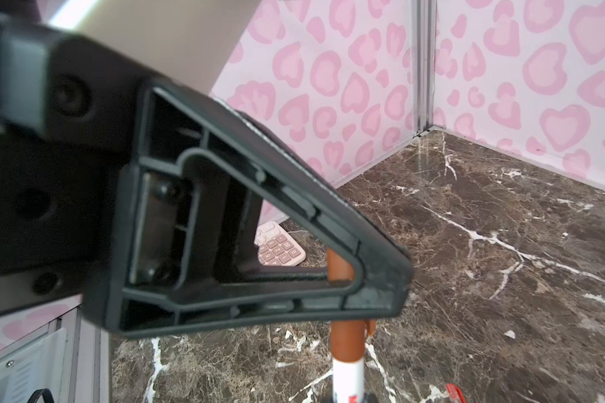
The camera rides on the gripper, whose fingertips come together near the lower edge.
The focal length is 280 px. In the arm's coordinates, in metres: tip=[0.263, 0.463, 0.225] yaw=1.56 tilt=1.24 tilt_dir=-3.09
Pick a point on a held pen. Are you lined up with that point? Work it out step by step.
Held pen: pixel (348, 380)
Going straight down, the gripper lands at: (341, 390)
Gap right in the image ≈ 0.004 m
Gap up in the image ≈ -0.001 m
Image right, in the arm's axes = (cos(yaw), sin(yaw)) = (cos(1.56), sin(1.56)) = (0.011, 1.000)
Image up, in the arm's axes = (-sin(yaw), cos(yaw)) = (-1.000, 0.011)
Move = gap right × image right + gap up × image up = 0.004 × (0.011, 1.000) + (-0.001) × (-1.000, 0.011) = (0.001, 0.004) m
New position = tip + move = (0.263, 0.463) + (0.001, 0.004) = (0.264, 0.467) m
Distance to move = √(0.001² + 0.004²) = 0.004 m
Lined up (within 0.02 m)? 0.004 < 0.02, so yes
